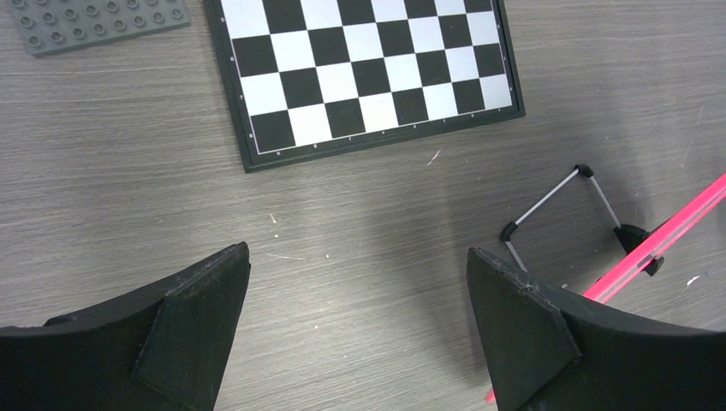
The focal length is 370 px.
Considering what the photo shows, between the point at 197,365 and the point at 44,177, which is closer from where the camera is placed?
the point at 197,365

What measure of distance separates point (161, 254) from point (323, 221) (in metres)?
0.153

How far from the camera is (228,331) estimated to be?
0.126 meters

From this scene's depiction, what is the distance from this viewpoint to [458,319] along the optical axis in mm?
424

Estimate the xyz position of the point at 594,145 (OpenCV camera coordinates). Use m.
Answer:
(0.302, -0.081, 0.477)

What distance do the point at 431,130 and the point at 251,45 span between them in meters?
0.195

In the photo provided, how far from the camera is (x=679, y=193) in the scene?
1.709ft

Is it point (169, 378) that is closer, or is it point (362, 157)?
point (169, 378)

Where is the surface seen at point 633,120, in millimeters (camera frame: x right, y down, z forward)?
(367, -119, 495)

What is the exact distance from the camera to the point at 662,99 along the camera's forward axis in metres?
0.509

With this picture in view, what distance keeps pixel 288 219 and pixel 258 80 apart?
13.5cm

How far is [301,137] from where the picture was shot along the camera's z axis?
0.352 metres

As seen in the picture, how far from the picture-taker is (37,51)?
0.302m

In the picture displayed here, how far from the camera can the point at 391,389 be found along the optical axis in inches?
15.84

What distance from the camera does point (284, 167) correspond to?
1.206 feet

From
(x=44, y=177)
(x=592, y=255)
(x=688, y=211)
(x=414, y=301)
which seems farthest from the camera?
(x=592, y=255)

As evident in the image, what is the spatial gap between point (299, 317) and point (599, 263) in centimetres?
39.3
